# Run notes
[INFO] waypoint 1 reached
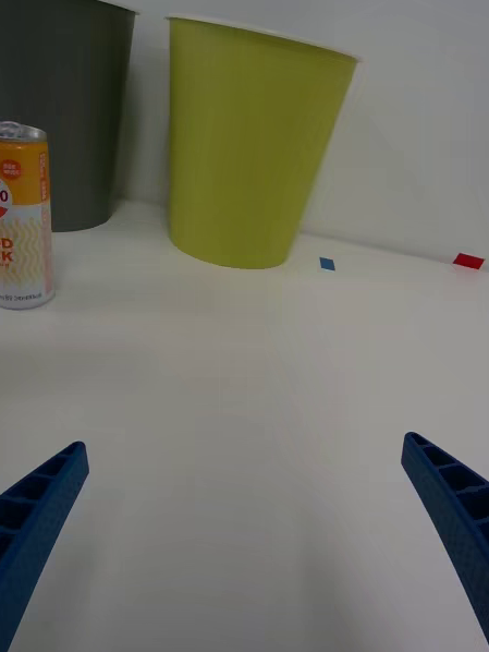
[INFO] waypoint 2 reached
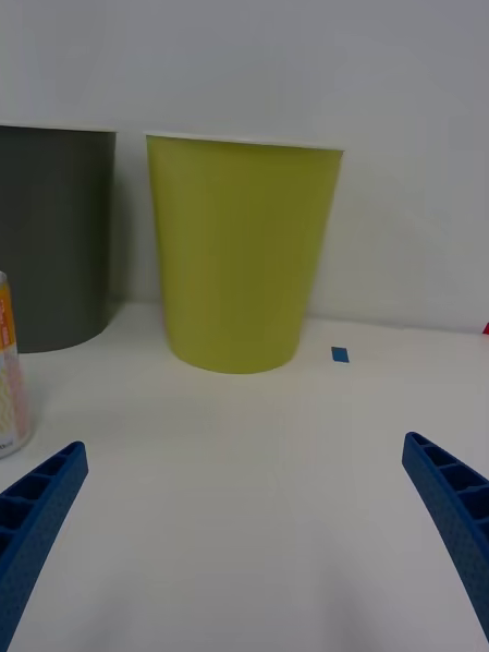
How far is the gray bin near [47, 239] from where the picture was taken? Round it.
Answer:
16 in
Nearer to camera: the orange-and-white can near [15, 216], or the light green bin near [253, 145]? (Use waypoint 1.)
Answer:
the orange-and-white can
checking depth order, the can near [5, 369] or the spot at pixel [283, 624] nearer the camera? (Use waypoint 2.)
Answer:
the spot at pixel [283, 624]
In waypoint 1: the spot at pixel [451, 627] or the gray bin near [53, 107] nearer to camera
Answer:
the spot at pixel [451, 627]
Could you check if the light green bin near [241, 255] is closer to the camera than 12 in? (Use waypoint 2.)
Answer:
no
